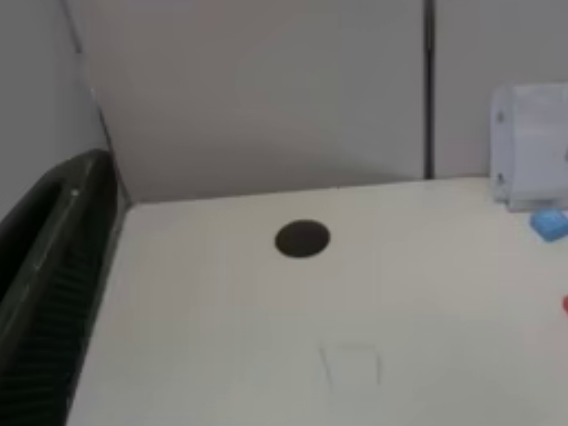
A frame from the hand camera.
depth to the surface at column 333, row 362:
25.0 inches
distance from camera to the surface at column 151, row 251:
30.7 inches
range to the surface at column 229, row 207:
32.2 inches
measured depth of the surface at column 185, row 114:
30.9 inches
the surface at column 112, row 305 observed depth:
28.6 inches
